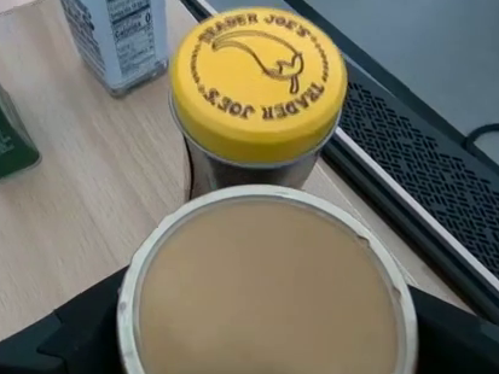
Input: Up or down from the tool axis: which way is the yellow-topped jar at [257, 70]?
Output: Shift up.
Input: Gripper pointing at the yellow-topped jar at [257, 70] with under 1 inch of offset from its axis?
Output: no
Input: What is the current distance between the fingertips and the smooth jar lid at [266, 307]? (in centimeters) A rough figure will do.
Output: I'd put it at 3 centimeters.
